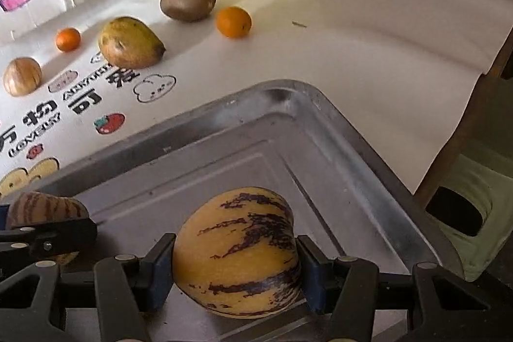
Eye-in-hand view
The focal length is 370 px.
**Quick check: width of the striped fruit at 236,263 (centimeters)? No need to be exact.**
Somewhere near 4 cm.

**Camera distance of the metal tray at 280,137 (centimeters)? No need to be exact.**
I'd say 25 cm.

